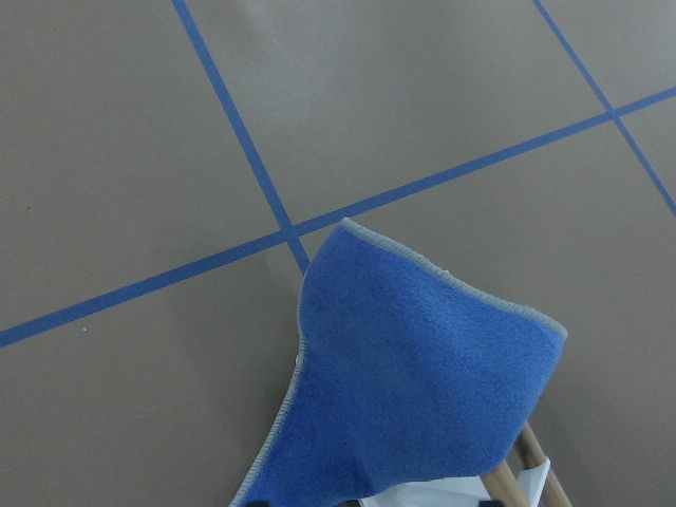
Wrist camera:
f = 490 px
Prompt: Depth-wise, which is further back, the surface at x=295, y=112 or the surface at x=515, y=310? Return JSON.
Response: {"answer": "surface at x=295, y=112"}

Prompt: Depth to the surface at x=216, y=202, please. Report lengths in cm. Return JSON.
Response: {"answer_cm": 38.2}

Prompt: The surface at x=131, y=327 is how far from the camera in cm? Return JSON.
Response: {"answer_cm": 33.6}

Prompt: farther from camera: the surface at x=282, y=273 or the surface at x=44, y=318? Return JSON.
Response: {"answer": "surface at x=282, y=273"}

